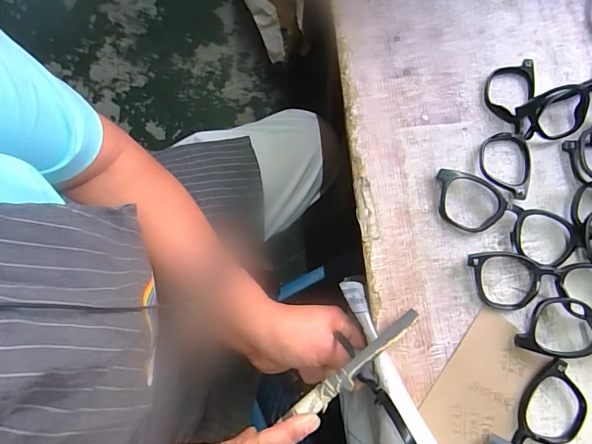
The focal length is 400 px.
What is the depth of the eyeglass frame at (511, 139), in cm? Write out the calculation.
Opposite edges: (524, 59), (517, 200)
Physical span ≈ 13.1 cm
Span in pixels = √((524 − 517)² + (200 − 59)²) = 141 px
Depth = focal length × physical span ÷ span in pixels = 400 × 13.1 ÷ 141 = 37.2 cm
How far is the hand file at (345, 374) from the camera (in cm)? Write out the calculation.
Opposite edges: (283, 420), (412, 309)
Physical span ≈ 12.8 cm
Span in pixels = √((412 − 283)² + (420 − 309)²) = 170 px
Depth = focal length × physical span ÷ span in pixels = 400 × 12.8 ÷ 170 = 30.1 cm
